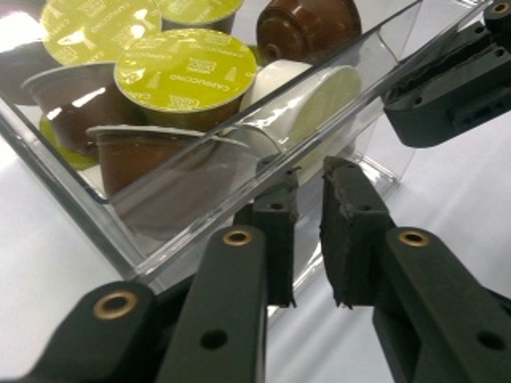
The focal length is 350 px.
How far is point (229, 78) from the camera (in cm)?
12.4
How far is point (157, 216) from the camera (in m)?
0.079
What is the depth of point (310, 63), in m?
0.161
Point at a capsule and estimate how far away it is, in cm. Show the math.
Pixel: (186, 71)
Opposite edges: (115, 67), (249, 87)
Apparent span = √((249 − 115)² + (87 − 67)²) = 135 px
Real span ≈ 4.8 cm
Depth = focal length × real span / apparent span = 350 × 4.8 / 135 = 12.4 cm
